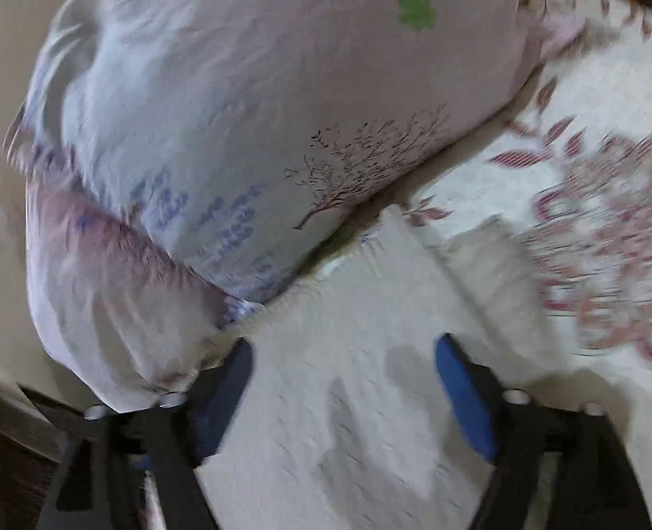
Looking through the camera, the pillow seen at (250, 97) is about 6.0 inches away.
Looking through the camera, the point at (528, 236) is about 5.3 inches away.
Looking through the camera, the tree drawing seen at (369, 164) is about 8.1 inches away.
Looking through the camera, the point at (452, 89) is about 6.5 inches away.
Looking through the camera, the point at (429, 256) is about 7.0 inches away.
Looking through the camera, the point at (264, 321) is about 11.8 inches away.
